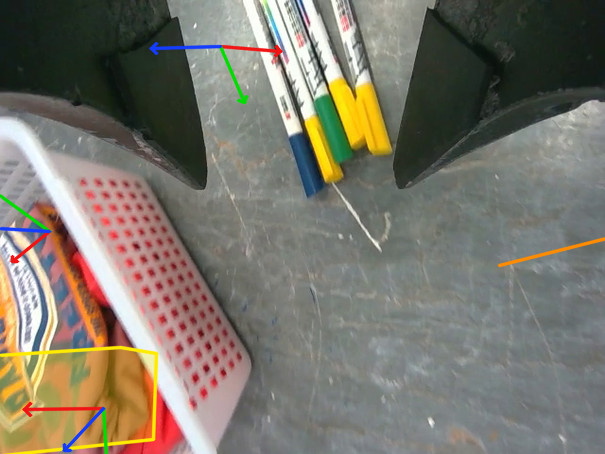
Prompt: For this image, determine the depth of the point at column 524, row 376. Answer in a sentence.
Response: The camera is separated from the point at column 524, row 376 by 0.213m.

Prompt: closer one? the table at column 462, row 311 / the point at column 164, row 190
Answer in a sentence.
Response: Of the table at column 462, row 311 and the point at column 164, row 190, the one in front from the camera's view is the table at column 462, row 311.

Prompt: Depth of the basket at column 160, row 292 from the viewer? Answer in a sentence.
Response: The basket at column 160, row 292 lies at roughly 0.241m from the camera.

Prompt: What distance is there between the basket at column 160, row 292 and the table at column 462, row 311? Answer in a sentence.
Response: The basket at column 160, row 292 and the table at column 462, row 311 sit about 0.191m from each other.

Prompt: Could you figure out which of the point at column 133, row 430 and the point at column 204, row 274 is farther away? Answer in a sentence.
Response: Comparing the point at column 133, row 430 with the point at column 204, row 274, the object at greater depth is the point at column 204, row 274.

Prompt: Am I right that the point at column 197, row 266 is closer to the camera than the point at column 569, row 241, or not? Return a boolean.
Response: False

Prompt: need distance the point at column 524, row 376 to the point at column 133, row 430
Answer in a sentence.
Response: The actual distance between the point at column 524, row 376 and the point at column 133, row 430 is close to 0.250m.

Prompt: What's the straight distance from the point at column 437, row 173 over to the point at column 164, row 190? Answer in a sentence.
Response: The real-world distance between the point at column 437, row 173 and the point at column 164, row 190 is approximately 0.216m.

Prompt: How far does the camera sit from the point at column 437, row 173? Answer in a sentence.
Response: Looking through the camera, the point at column 437, row 173 is about 0.213m away.

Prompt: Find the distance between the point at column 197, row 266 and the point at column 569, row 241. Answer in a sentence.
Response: The point at column 197, row 266 and the point at column 569, row 241 sit about 0.257m from each other.

